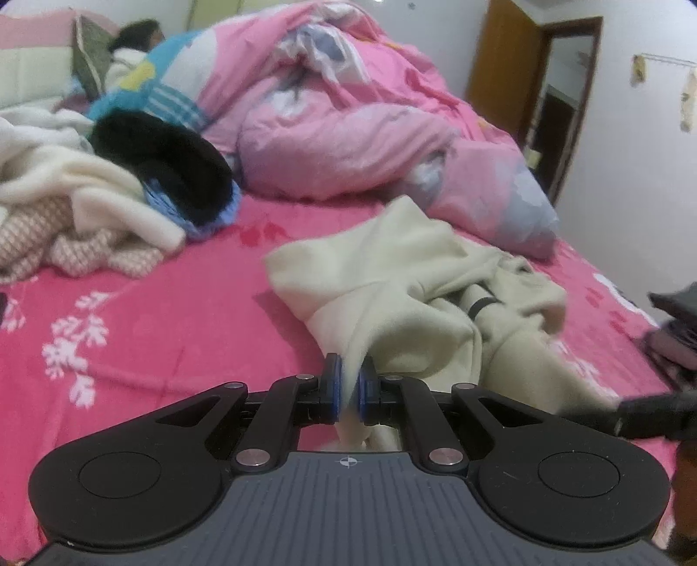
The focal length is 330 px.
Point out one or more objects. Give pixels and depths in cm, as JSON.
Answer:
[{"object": "heaped pink duvet", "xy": [349, 131], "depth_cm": 61.7}, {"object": "pink sheet", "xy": [144, 322], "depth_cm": 28.0}]

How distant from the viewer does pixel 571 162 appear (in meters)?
1.683

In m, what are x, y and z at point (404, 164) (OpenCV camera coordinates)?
(0.118, -0.266, 0.684)

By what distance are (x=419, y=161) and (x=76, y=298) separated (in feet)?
2.292

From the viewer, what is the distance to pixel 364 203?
0.720 metres

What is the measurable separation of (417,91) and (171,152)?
77.8cm

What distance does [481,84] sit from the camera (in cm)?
190.3

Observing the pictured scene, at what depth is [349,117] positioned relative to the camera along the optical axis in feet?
2.071

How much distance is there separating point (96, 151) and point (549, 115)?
2961 millimetres

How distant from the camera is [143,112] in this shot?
14.96 inches

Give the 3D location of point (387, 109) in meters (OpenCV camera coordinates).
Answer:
(0.081, -0.397, 0.664)

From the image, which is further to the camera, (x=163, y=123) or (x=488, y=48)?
(x=488, y=48)

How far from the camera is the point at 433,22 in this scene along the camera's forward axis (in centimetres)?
174.9

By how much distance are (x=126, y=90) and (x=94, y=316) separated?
23.52 inches

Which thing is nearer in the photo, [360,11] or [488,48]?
[360,11]

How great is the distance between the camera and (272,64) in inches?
24.18

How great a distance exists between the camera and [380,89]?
0.748 meters

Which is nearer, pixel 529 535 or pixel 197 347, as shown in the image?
pixel 529 535
